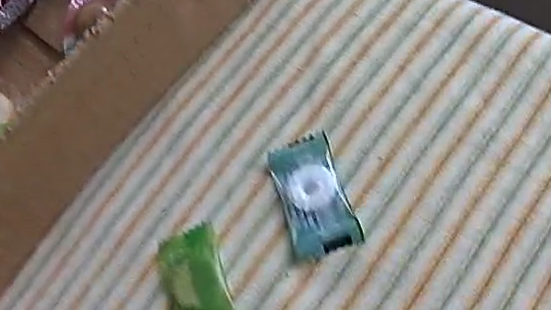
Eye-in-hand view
Question: Would pushing the teal mint away from the green candy at (198,282) send it rightward in this image?
Answer: yes

Question: Turning the picture 90 degrees anticlockwise into portrait, which half would hold the cardboard box at (115,127), the top or bottom?
Answer: bottom

Question: For someone facing the camera, would it be right to tell them the green candy at (198,282) is on their left compared to the teal mint?
Answer: no

